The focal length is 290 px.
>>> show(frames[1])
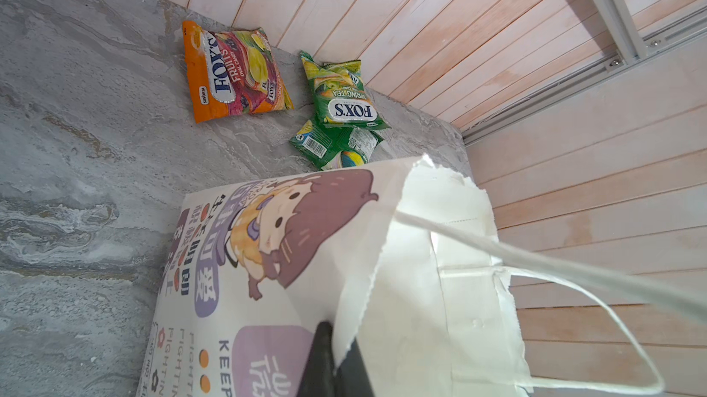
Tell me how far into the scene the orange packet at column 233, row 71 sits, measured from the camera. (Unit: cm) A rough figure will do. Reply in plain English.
Looks like 39 cm.
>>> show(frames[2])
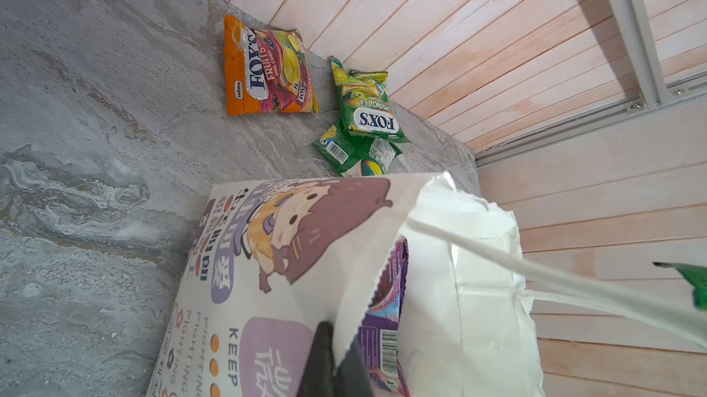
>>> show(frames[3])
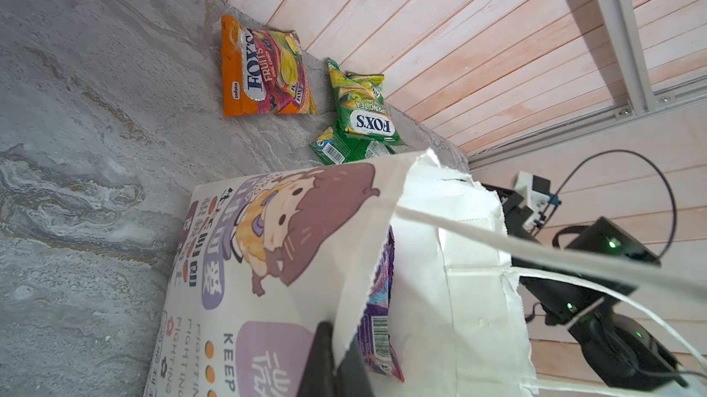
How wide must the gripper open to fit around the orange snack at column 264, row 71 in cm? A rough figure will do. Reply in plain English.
It's about 12 cm across.
